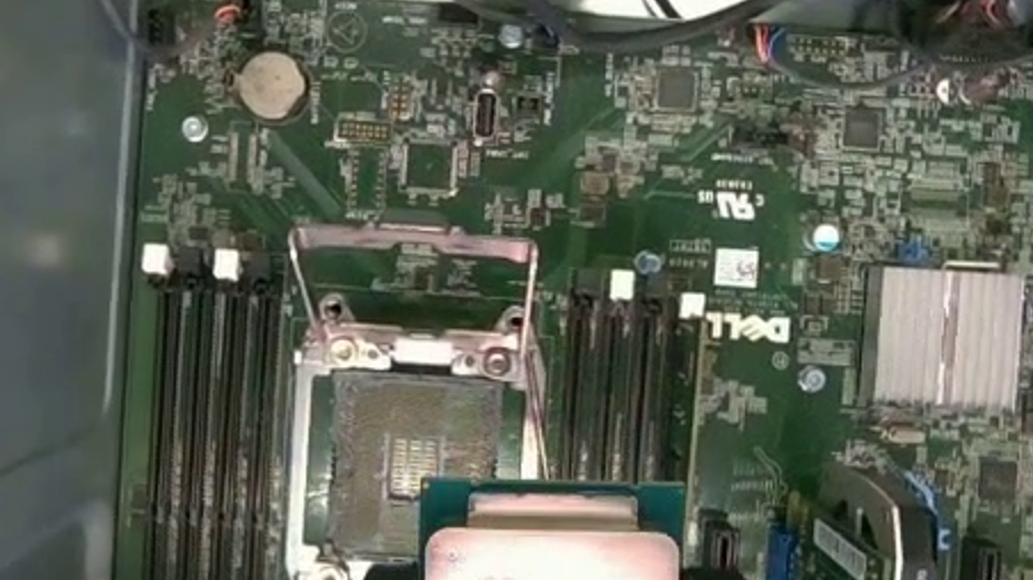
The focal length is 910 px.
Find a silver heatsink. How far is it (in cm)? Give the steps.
Position in the image: (942, 334)
Edges: (866, 333), (1019, 342)
Apparent size = √((1019 − 866)² + (342 − 333)²) = 153 px
True size ≈ 4.5 cm
Distance = focal length × true size / apparent size = 910 × 4.5 / 153 = 26.8 cm
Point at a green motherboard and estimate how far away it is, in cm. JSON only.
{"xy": [714, 208], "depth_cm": 28.0}
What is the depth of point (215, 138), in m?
0.28
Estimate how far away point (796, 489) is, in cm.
27.6
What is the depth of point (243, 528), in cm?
27.9
